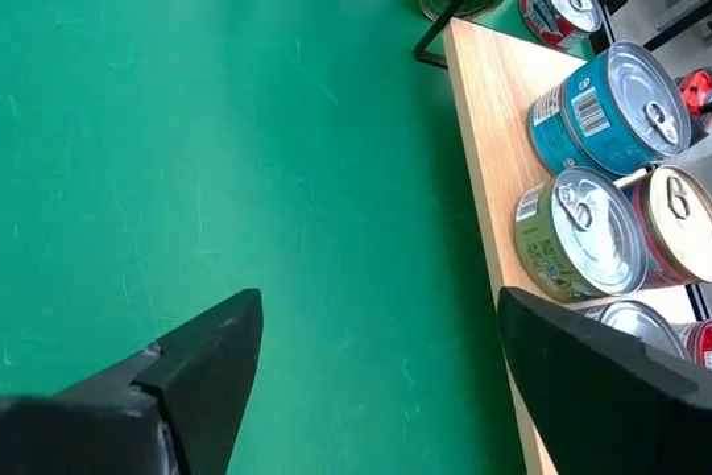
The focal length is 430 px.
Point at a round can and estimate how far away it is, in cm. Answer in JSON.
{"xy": [615, 110], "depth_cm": 26.6}
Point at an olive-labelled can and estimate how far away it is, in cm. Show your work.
Pixel: (579, 243)
Edge pixels: (557, 176), (597, 296)
Span in pixels = √((597 − 557)² + (296 − 176)²) = 126 px
Real span ≈ 7.6 cm
Depth = focal length × real span / span in pixels = 430 × 7.6 / 126 = 25.9 cm
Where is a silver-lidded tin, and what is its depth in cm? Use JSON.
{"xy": [625, 316], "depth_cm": 25.3}
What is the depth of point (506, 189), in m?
0.293
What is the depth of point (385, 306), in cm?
27.6
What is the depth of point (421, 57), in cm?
36.2
